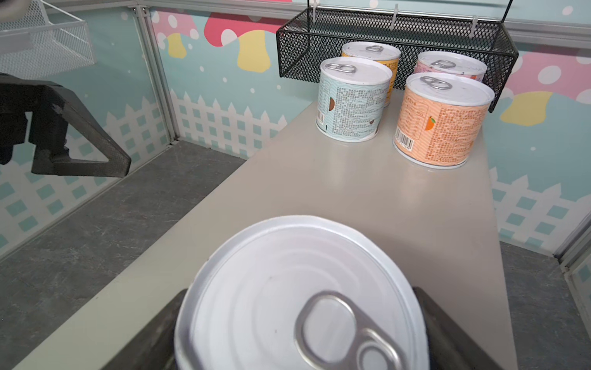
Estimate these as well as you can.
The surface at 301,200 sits 21.1 centimetres from the camera.
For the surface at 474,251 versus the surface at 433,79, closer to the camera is the surface at 474,251.
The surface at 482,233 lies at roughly 19.0 centimetres from the camera.
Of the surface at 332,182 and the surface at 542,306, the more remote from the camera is the surface at 542,306.
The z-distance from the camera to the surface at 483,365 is 5.9 centimetres.
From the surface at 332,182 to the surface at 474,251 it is 11.2 centimetres.
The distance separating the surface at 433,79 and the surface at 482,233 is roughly 14.5 centimetres.
